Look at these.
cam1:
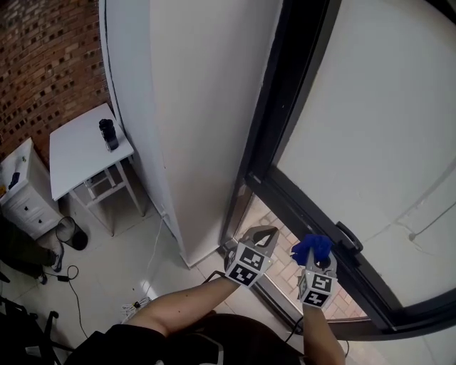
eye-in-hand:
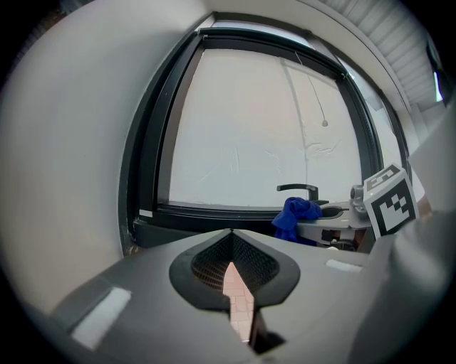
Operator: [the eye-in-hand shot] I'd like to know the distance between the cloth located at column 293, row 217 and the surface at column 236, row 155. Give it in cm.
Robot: 20.8
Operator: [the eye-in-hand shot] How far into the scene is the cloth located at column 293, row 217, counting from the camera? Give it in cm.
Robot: 15.3
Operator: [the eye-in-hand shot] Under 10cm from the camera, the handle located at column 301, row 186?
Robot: No
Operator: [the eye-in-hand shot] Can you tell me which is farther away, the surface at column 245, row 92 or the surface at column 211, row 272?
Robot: surface at column 245, row 92
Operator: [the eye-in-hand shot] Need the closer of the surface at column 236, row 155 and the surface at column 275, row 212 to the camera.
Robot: surface at column 275, row 212
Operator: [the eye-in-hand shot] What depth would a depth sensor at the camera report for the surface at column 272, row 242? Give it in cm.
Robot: 7.7
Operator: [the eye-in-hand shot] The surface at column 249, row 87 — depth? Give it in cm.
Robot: 31.6
